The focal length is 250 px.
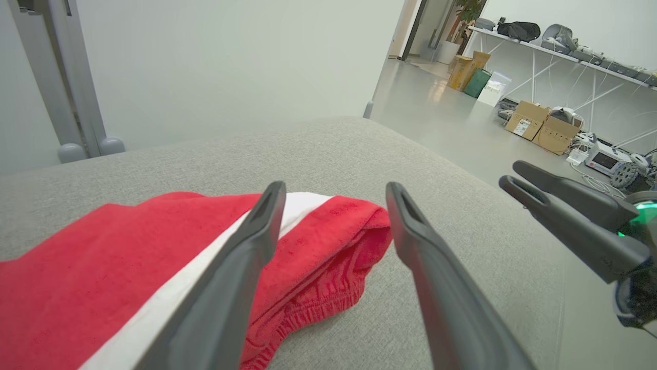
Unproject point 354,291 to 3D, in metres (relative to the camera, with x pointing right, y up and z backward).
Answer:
(0.019, -0.080, -0.174)

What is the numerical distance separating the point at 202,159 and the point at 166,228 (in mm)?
196

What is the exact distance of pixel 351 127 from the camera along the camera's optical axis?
52.7 cm

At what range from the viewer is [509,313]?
241 mm

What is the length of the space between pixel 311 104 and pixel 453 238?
2.256 feet

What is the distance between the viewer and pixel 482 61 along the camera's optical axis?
3.437 m

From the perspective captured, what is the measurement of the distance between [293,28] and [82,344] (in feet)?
2.409

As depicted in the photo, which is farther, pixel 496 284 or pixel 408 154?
pixel 408 154

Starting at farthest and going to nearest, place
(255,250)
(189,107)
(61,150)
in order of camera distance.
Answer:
(189,107) → (61,150) → (255,250)

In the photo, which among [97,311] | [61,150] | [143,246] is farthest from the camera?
[61,150]

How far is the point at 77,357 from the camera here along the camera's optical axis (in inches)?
3.71

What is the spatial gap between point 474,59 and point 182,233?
431.6 centimetres

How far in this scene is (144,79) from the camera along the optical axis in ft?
1.617

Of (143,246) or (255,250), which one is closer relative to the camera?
(255,250)

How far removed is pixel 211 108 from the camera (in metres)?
0.627

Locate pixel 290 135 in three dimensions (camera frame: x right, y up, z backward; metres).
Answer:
(-0.064, 0.070, -0.422)

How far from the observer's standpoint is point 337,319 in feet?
0.624

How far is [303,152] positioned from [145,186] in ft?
0.659

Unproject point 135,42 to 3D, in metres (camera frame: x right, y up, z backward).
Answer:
(-0.361, 0.251, -0.449)

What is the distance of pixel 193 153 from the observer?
0.318m

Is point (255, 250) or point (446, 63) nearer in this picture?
point (255, 250)

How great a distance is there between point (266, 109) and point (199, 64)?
22.8cm

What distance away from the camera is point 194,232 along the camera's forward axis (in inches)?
5.28
